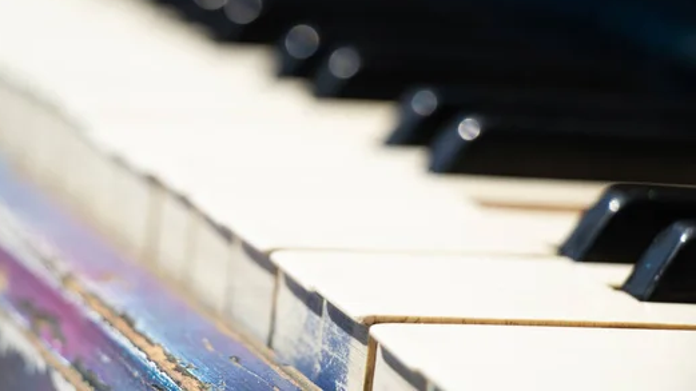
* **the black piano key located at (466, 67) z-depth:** 21.0 in
